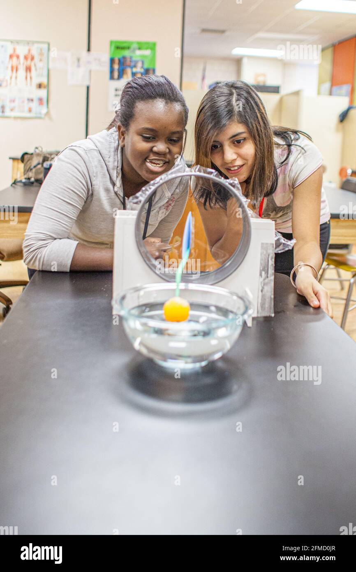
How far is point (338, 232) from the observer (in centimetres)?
235

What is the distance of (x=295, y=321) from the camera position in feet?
3.05

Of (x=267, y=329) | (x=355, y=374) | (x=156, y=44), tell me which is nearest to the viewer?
(x=355, y=374)

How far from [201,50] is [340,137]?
164 inches

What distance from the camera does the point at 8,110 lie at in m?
4.44

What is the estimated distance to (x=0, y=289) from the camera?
3248 millimetres

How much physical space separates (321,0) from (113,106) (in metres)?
2.80

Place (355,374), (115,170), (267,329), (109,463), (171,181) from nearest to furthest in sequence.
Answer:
(109,463) → (355,374) → (267,329) → (171,181) → (115,170)

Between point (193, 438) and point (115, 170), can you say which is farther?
point (115, 170)

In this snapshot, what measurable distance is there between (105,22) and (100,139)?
135 inches

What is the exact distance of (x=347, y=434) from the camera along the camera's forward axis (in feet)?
1.87

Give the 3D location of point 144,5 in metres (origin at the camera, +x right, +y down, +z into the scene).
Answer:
(-0.27, -2.27, 4.18)

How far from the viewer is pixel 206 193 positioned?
118 centimetres

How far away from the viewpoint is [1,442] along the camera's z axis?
0.53 meters

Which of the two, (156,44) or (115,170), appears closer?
(115,170)

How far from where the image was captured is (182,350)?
67cm

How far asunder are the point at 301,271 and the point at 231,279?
279 mm

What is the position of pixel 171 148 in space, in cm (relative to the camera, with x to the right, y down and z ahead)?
(-2, -34, 126)

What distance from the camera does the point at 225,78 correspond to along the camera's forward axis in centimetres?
983

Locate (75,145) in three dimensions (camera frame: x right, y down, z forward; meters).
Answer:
(-0.25, -0.35, 1.27)

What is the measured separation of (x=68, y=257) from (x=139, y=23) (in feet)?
12.1

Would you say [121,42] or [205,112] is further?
[121,42]

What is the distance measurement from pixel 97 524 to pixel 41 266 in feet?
2.67
